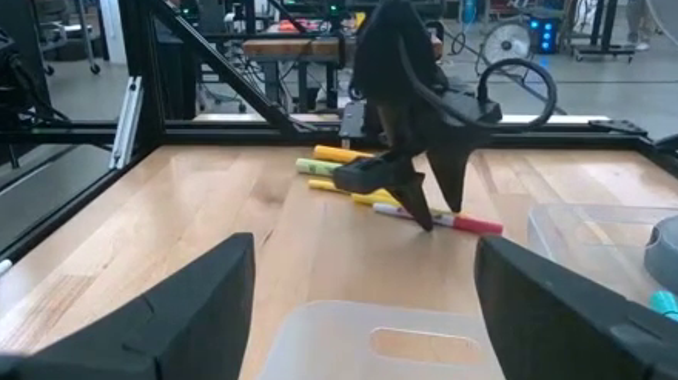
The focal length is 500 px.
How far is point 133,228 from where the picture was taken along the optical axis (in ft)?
1.72

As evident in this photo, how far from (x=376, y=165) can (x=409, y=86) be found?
0.284 ft

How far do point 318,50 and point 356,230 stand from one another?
1313mm

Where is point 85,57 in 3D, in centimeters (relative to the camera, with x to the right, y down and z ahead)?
(-183.8, -96.2, 347.0)

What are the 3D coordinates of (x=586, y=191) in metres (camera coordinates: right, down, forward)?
(0.288, 0.001, 0.601)

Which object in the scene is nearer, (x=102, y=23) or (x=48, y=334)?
(x=48, y=334)

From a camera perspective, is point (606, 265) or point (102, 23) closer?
point (606, 265)

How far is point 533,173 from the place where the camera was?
2.158 feet

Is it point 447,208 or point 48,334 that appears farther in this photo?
point 447,208

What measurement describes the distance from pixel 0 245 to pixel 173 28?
1.209ft

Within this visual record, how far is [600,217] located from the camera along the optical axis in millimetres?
528

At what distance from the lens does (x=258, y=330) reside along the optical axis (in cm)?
37.6

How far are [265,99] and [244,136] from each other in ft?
0.23

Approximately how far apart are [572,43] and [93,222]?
4.20 meters

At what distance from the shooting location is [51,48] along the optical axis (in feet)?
10.88

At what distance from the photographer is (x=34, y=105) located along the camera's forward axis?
32.32 inches

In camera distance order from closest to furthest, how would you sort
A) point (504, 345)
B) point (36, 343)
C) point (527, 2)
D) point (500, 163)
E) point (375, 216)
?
point (504, 345) → point (36, 343) → point (375, 216) → point (500, 163) → point (527, 2)

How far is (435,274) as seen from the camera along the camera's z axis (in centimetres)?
44.5

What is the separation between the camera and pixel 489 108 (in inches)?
17.25

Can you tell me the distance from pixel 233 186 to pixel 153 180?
114 millimetres

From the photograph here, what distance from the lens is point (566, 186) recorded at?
2.020ft

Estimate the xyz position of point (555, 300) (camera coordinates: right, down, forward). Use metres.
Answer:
(0.033, 0.017, 0.078)

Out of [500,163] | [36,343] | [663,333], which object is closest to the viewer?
[663,333]
